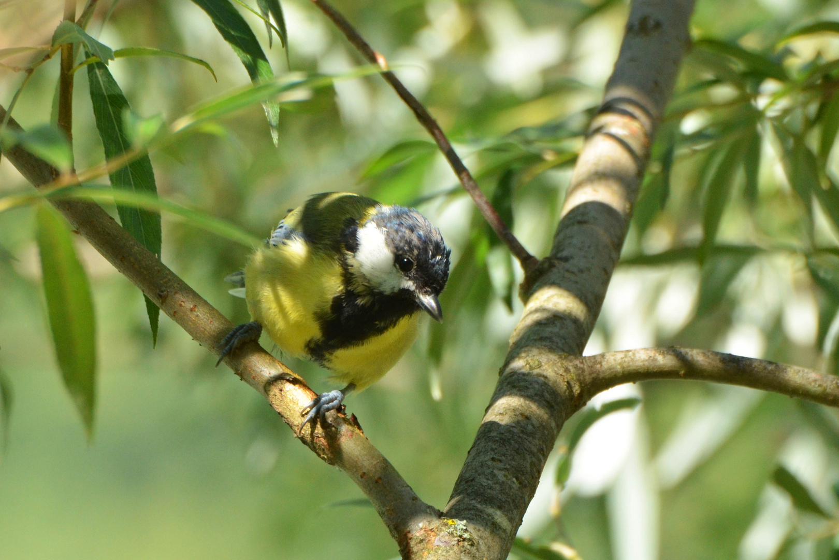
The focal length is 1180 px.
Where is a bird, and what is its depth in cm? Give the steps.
Location: (342, 290)
Endpoints: (216, 365), (431, 224)
Size in the image = sqrt((431 - 216)^2 + (365 - 224)^2) = 257 px
Physical size: about 8.0 cm
Depth = focal length * physical size / size in the image = 1180 * 8.0 / 257 = 36.7 cm
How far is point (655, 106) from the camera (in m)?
0.344
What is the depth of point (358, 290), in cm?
36.4
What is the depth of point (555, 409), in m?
0.268
